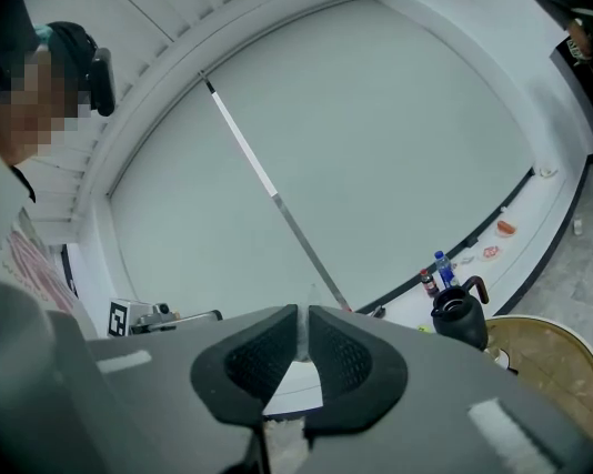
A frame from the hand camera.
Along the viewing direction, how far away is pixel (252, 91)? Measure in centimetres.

87.6 centimetres

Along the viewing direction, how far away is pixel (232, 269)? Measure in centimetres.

99.6 centimetres

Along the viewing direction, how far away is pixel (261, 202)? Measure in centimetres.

91.6 centimetres

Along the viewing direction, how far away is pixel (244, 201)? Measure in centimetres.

93.9 centimetres

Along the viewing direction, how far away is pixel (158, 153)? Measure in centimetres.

110.7 centimetres

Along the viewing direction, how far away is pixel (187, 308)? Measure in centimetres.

113.5 centimetres

